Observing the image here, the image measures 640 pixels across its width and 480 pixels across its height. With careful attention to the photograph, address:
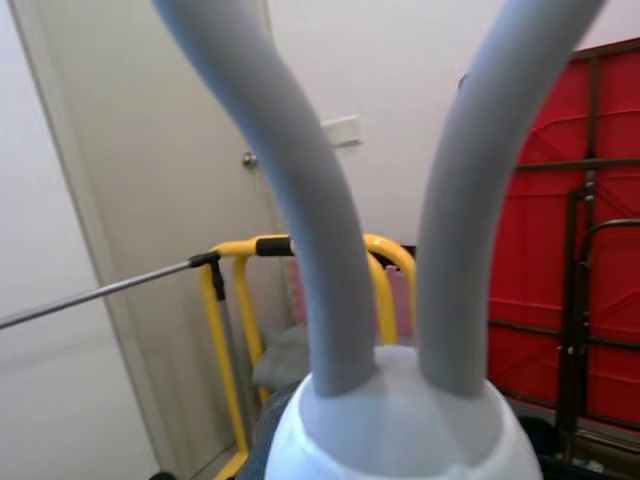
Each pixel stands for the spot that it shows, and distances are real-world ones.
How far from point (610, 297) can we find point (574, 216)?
0.204 m

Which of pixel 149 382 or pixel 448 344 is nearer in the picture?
pixel 448 344

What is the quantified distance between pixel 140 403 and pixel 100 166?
0.609 meters

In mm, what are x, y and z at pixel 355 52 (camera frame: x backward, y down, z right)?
(-1153, -523, 94)

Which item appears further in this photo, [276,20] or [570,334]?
[276,20]

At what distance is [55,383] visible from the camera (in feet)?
2.928

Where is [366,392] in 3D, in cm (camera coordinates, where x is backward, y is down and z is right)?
(-6.1, 2.4, 0.7)

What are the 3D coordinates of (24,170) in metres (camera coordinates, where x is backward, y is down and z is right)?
(-0.808, -0.131, -0.601)

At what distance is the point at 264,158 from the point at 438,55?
43.32 inches

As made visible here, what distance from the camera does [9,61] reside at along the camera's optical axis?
780 millimetres

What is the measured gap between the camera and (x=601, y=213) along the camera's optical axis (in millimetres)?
867

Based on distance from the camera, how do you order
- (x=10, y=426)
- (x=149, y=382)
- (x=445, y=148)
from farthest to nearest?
(x=149, y=382) > (x=10, y=426) > (x=445, y=148)

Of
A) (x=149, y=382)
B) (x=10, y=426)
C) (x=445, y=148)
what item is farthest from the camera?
(x=149, y=382)

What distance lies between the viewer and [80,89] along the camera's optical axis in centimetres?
91.2

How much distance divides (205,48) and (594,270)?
105.9cm

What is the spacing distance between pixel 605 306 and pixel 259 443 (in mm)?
1070

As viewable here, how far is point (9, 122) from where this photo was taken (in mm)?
784

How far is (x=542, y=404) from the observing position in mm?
1047

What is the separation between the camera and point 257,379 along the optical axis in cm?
111.0

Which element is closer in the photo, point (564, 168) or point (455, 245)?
point (455, 245)

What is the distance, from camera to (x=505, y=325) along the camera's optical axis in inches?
41.76

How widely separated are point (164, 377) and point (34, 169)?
2.097ft

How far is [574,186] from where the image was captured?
885 millimetres
